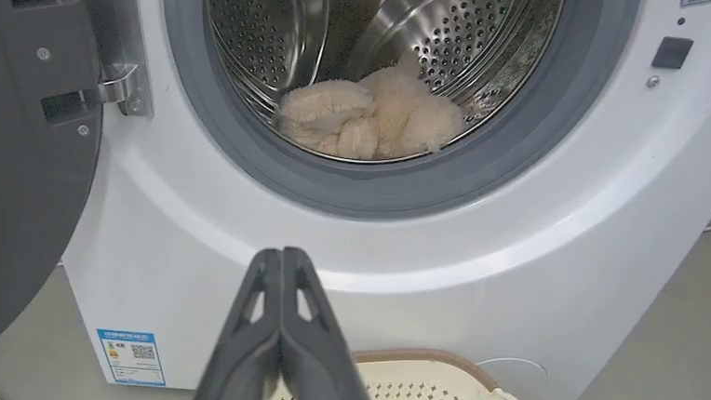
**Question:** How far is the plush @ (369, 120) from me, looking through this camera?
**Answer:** 538mm

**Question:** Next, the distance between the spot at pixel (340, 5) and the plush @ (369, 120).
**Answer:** 299mm

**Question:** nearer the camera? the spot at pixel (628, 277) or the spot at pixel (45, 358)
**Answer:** The spot at pixel (628, 277)

